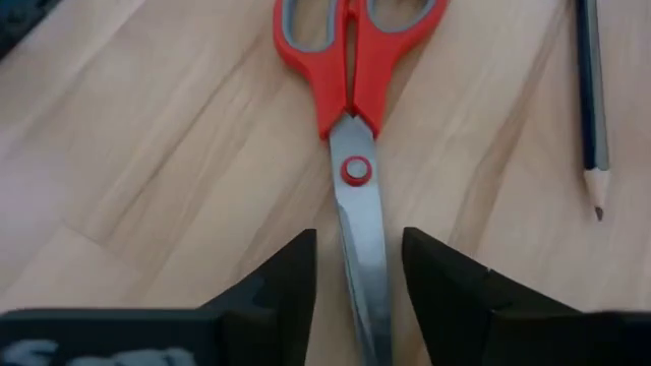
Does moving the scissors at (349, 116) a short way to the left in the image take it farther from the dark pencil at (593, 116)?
yes
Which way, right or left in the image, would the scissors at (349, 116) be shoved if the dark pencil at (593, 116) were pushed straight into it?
left
